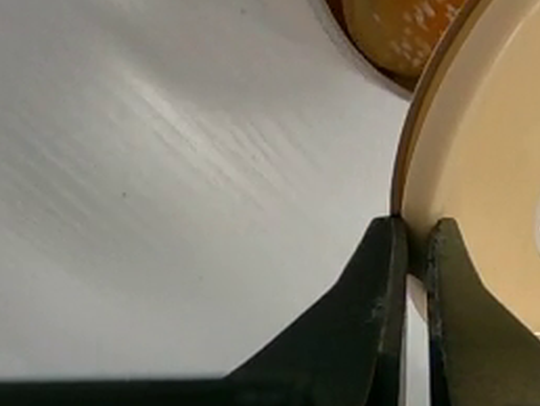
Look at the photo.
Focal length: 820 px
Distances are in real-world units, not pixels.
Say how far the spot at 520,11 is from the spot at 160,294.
Around 176 mm
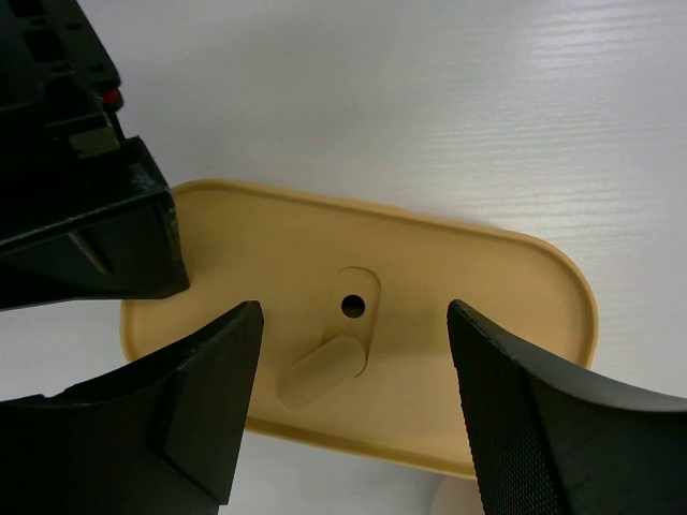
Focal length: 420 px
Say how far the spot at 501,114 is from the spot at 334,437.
Around 166 mm
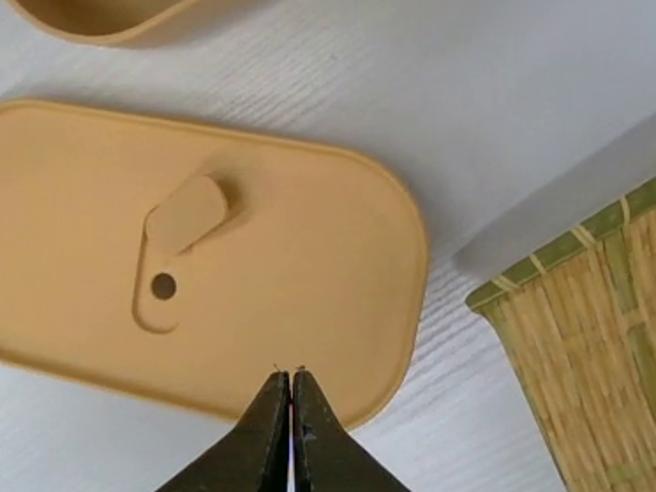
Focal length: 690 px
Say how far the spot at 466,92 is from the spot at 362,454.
Around 176 mm
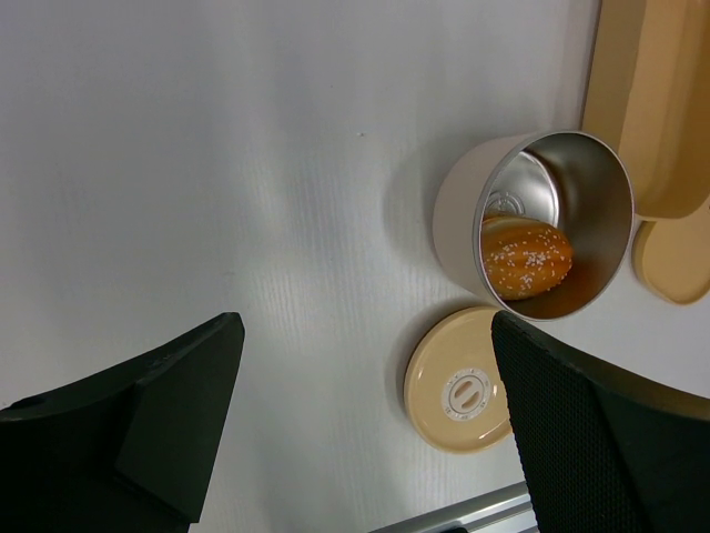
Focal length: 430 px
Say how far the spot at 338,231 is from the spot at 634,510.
Around 225 mm
